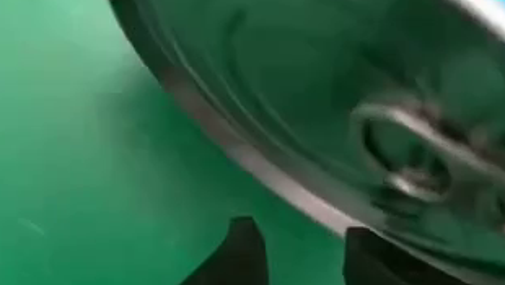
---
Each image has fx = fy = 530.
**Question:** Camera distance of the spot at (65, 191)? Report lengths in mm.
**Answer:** about 112 millimetres

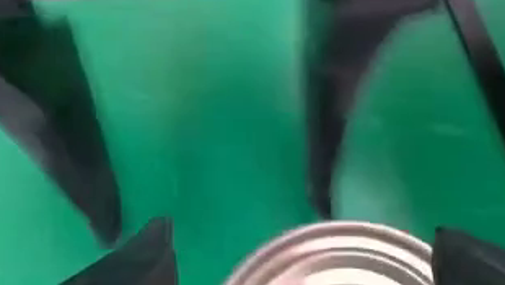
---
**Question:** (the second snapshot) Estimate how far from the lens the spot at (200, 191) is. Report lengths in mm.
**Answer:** about 194 millimetres

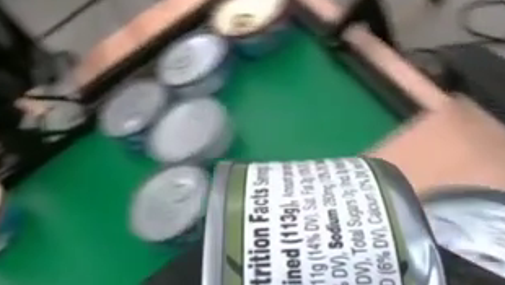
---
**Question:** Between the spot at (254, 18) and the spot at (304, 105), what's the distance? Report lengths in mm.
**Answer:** about 122 millimetres

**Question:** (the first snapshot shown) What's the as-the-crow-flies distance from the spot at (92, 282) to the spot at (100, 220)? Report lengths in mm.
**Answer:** about 13 millimetres

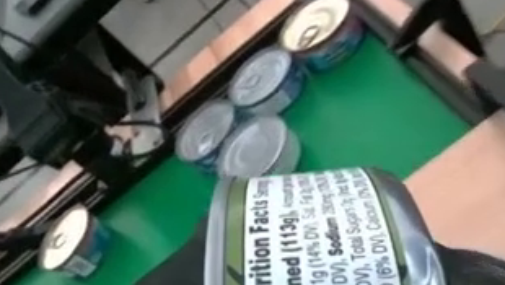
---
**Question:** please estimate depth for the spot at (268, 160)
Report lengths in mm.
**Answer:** about 506 millimetres

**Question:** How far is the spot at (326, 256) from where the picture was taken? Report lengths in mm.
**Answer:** about 84 millimetres

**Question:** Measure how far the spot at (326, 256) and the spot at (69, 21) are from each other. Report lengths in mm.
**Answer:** about 897 millimetres

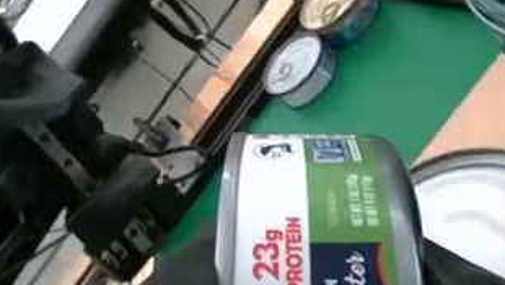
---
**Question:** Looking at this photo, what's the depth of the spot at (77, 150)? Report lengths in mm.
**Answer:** about 316 millimetres

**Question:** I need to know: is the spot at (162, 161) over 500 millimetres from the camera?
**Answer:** yes

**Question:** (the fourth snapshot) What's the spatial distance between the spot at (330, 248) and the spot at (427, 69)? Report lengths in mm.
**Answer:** about 421 millimetres

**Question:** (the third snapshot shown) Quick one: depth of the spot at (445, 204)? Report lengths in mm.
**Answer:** about 241 millimetres

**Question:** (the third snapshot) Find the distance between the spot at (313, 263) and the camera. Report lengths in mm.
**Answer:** about 76 millimetres

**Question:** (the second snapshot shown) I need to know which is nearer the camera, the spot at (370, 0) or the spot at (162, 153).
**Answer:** the spot at (370, 0)

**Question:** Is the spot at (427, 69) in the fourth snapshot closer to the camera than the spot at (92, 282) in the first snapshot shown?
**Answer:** no

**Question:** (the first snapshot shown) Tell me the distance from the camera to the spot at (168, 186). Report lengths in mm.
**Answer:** about 119 millimetres

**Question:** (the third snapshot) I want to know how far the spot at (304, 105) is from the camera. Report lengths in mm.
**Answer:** about 534 millimetres

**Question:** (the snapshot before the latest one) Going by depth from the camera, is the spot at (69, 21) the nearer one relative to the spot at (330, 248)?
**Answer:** no

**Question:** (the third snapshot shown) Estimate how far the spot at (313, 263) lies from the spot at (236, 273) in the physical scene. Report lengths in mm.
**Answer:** about 11 millimetres

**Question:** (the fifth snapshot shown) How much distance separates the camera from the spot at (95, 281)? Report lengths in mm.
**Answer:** about 683 millimetres

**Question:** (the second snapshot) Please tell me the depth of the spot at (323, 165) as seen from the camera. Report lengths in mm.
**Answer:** about 152 millimetres

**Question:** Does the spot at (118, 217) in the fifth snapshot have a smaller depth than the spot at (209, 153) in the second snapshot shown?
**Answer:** no

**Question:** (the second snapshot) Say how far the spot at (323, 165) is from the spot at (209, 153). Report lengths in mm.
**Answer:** about 60 millimetres

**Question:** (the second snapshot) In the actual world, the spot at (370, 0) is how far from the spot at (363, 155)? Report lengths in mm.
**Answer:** about 84 millimetres

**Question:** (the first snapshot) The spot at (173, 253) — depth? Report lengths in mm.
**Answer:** about 117 millimetres

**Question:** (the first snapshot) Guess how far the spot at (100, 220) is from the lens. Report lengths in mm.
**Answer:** about 113 millimetres

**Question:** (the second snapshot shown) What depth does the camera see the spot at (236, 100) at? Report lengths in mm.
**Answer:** about 207 millimetres

